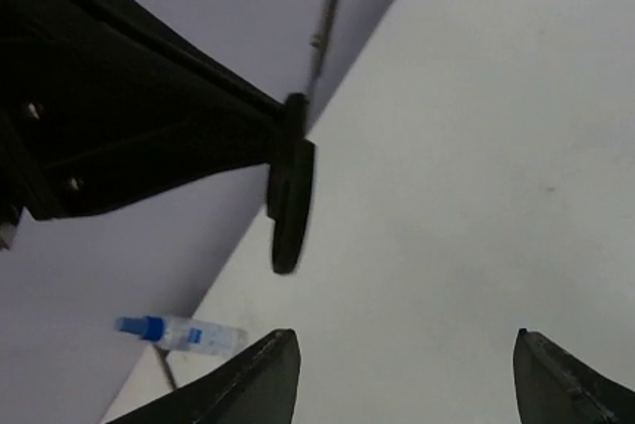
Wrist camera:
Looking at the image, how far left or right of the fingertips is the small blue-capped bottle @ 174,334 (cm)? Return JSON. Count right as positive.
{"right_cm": -21.6}
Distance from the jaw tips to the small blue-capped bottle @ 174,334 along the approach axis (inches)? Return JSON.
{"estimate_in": 8.6}
